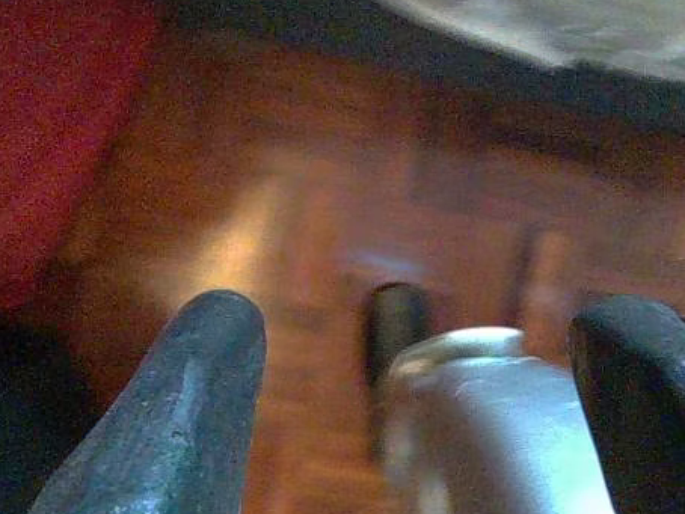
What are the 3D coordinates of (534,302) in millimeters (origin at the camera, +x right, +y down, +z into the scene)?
(208, 49, 649)

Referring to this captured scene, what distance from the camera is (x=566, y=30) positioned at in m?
0.36

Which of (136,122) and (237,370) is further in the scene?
(136,122)

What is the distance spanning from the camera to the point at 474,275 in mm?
651

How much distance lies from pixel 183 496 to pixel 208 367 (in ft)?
0.06

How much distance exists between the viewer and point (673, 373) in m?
0.07

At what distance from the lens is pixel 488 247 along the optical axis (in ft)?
2.13

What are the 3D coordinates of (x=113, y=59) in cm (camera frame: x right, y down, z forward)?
(-20.1, -17.3, 55.5)

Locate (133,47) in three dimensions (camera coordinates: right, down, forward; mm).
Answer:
(-191, -191, 578)

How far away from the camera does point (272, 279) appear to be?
2.161ft

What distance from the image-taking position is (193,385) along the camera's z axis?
0.07m

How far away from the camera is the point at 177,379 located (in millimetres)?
70

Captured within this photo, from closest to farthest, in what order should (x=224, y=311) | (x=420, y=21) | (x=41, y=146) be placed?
(x=224, y=311) < (x=420, y=21) < (x=41, y=146)

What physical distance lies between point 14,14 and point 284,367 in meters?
0.40

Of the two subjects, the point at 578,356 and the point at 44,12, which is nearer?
the point at 578,356

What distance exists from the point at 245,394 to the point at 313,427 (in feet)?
1.95

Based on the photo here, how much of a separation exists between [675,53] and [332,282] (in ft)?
1.30

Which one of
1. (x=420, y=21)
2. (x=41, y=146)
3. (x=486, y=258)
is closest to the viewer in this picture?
(x=420, y=21)

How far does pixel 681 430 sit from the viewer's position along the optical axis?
6.6cm

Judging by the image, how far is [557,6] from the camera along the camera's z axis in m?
0.34

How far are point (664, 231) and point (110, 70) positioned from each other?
58.1 cm

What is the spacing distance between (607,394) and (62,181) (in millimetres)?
565

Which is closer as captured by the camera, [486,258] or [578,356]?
[578,356]
